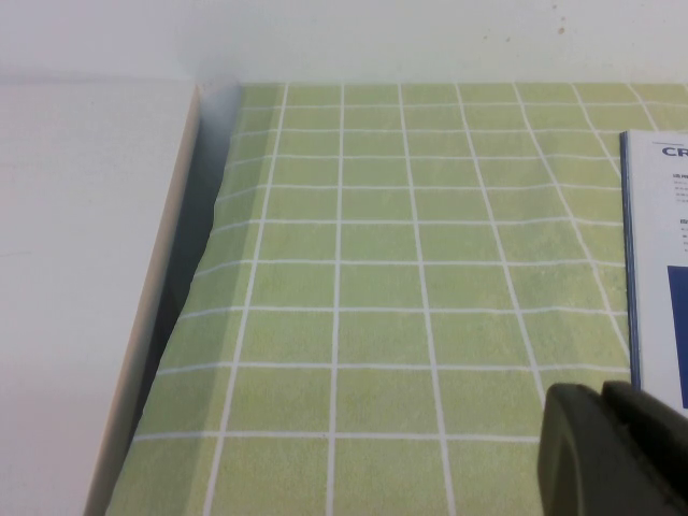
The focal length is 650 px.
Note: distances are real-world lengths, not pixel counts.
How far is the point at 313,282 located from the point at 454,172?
165 mm

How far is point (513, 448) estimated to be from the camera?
0.984ft

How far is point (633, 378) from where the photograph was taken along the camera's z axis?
33.3 centimetres

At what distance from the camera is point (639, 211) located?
0.452m

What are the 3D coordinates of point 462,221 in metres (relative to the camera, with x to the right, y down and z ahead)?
(0.084, -0.030, 0.442)

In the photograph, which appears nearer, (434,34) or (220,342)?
(220,342)

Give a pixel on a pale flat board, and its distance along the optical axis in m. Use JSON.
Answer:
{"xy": [86, 269], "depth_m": 0.405}

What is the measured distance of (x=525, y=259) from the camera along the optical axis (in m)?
0.409

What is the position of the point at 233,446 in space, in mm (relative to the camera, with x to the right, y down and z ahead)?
(-49, 83, 299)

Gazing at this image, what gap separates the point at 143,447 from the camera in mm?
299

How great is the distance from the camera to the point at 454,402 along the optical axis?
0.320m

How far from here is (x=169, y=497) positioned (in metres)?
0.280

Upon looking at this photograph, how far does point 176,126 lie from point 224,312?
0.800ft

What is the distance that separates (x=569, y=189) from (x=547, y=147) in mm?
63

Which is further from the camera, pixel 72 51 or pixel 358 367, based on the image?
pixel 72 51

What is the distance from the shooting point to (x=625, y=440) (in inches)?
3.49

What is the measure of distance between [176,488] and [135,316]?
0.398 ft

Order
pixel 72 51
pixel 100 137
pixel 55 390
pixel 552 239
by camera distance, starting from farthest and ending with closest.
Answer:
pixel 72 51, pixel 100 137, pixel 552 239, pixel 55 390
